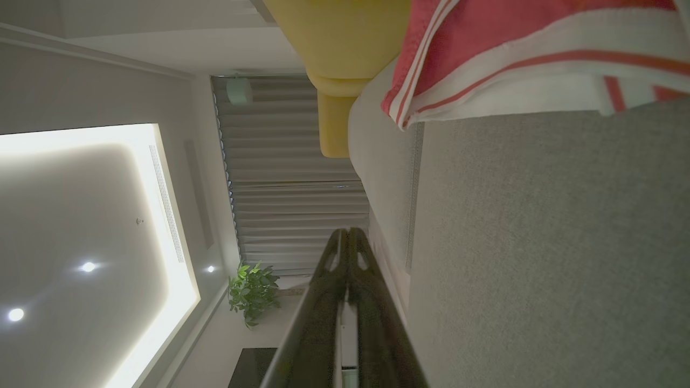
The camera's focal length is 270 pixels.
Work out whether the spot at x=208, y=234 or the spot at x=435, y=213 is the more distant one. Answer in JSON. -> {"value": "spot at x=208, y=234"}
Depth to the spot at x=252, y=314, please. Answer in feet. Answer in JSON. -> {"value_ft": 11.0}
Could you figure out which of the spot at x=94, y=89 and the spot at x=146, y=202 is farther away? Answer in JSON. -> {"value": "spot at x=146, y=202"}
What's the depth of the spot at x=236, y=324 in this frame (feet)? Answer in JSON. -> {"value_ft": 10.9}
Tell me the distance from the viewpoint to the spot at x=161, y=194. Answer in feet. Answer in JSON. -> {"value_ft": 9.5}
What's the 3D distance the spot at x=208, y=234 to the spot at x=94, y=89 (feet)? Answer in JSON. -> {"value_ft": 7.2}
